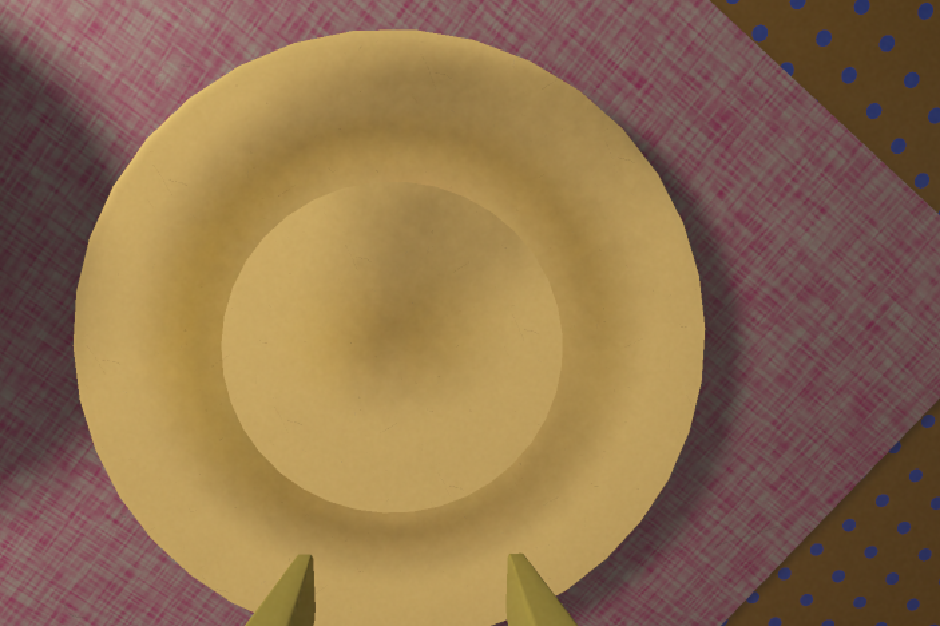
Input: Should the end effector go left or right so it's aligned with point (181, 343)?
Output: left
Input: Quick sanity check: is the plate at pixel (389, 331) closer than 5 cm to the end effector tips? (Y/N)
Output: N
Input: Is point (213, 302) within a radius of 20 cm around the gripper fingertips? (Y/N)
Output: Y
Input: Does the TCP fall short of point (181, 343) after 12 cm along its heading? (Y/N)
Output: N
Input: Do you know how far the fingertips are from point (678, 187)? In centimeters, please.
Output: 15.7
